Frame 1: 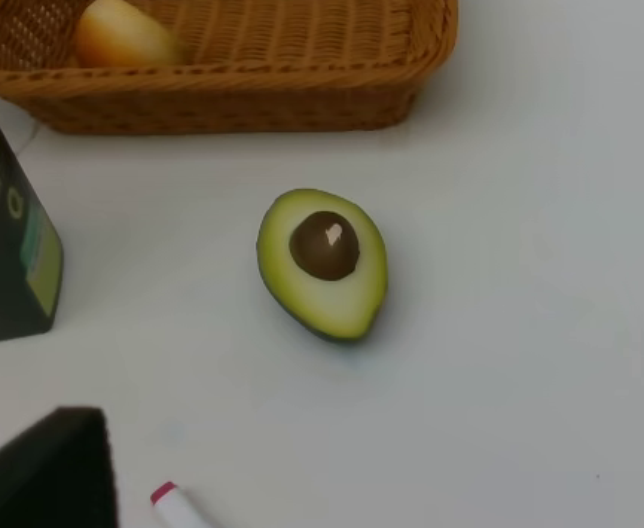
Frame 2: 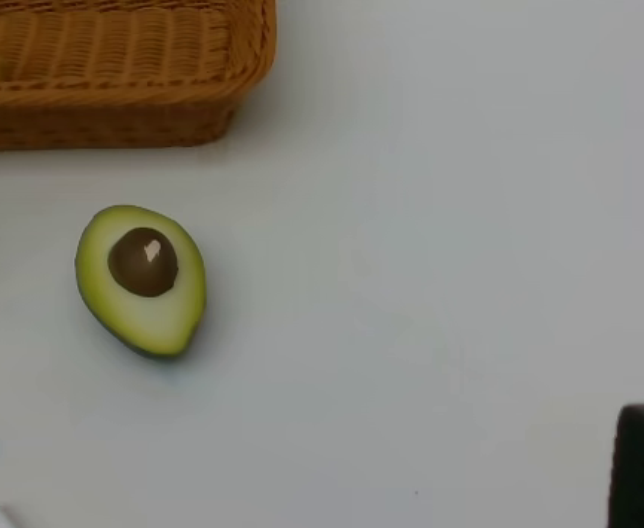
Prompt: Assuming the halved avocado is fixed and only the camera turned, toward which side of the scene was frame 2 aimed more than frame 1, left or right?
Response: right

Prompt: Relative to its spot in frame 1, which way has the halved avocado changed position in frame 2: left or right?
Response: left

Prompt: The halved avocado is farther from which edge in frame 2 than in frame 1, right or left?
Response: right

